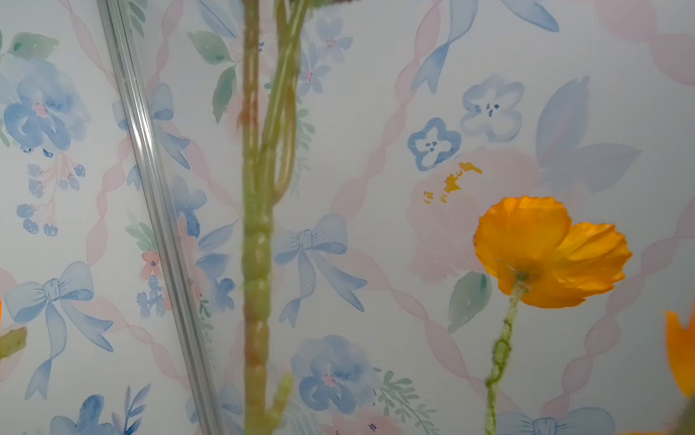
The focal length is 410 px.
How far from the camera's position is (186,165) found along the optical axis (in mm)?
741

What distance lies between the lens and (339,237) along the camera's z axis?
0.664 meters

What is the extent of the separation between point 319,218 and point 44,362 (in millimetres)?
464

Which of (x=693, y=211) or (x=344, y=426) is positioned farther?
(x=344, y=426)

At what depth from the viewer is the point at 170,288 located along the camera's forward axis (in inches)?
29.55

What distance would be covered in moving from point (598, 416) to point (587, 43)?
0.419 meters

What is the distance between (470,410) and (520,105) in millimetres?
391

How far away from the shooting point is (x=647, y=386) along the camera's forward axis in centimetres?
57.2

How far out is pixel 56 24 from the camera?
628 millimetres

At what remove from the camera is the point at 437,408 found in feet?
2.128

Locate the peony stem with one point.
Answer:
(255, 255)

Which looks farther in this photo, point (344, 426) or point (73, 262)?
point (344, 426)

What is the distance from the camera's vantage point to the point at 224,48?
686mm

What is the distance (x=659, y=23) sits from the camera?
1.742 ft

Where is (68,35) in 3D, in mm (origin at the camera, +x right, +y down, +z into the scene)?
(-467, -289, 646)

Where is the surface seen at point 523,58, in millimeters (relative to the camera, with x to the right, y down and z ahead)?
(191, -165, 565)

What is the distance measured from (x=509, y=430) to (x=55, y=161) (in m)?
0.777

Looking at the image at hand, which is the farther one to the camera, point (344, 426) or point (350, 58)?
point (344, 426)
